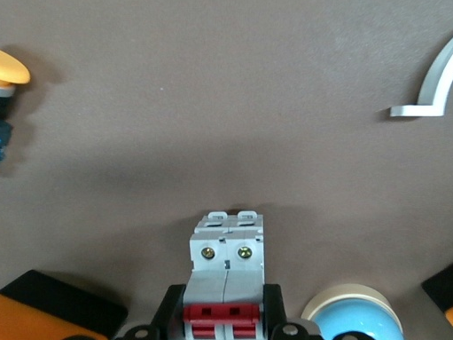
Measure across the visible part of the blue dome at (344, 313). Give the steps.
Real size ≈ 5.8 cm
Edges: (307, 305), (402, 326)
Size in the image = √((402 − 307)² + (326 − 305)²) = 97 px
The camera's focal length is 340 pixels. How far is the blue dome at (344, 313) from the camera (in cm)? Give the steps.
Depth = focal length × real size ÷ size in the image = 340 × 5.8 ÷ 97 = 20.3 cm
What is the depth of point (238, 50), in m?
0.200
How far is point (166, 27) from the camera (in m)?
0.200
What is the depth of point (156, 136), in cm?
21.3
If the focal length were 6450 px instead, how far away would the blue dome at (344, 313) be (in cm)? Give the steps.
Depth = focal length × real size ÷ size in the image = 6450 × 5.8 ÷ 97 = 385.7 cm
